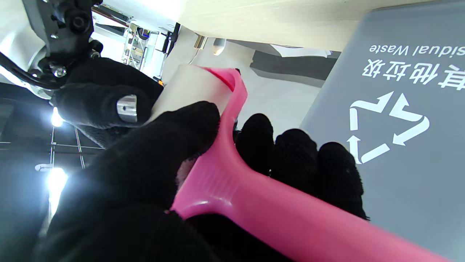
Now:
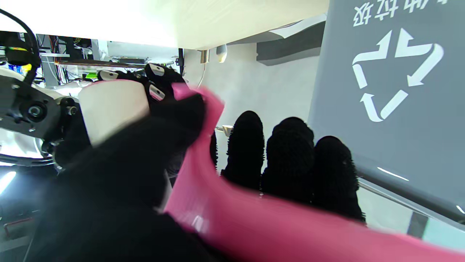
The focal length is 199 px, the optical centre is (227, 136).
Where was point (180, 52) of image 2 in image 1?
[176, 28]
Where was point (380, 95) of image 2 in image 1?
[366, 142]
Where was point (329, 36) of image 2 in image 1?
[336, 75]
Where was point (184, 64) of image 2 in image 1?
[176, 41]
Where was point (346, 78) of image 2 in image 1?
[341, 117]
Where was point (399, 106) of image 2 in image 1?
[379, 156]
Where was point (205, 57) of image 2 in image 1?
[201, 43]
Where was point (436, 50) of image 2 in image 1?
[424, 122]
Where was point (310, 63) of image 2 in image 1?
[299, 88]
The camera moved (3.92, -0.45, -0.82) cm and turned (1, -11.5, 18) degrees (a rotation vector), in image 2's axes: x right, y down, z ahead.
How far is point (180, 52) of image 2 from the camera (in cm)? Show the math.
In image 1: (176, 28)
Lens distortion: small
Without the rotation = (176, 28) rotated by (-1, 11.5, -18) degrees = (188, 51)
Disparity in x = 188 - 180 = 8 px, too small to triangulate
Depth ≈ 100.2 cm
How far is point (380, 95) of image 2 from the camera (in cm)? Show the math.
In image 1: (366, 142)
Lens distortion: small
Without the rotation = (366, 142) rotated by (-1, 11.5, -18) degrees = (430, 89)
Disparity in x = 430 - 380 = 50 px
Pixels from centre = 430 - 227 = 203 px
Depth = (focal length * move right - pixels from centre * move ahead) / disparity = (199 * 3.92 - 203 * (-0.82)) / 50 = (780.08 - (-166.46)) / 50 = 946.54 / 50 = 18.9 cm
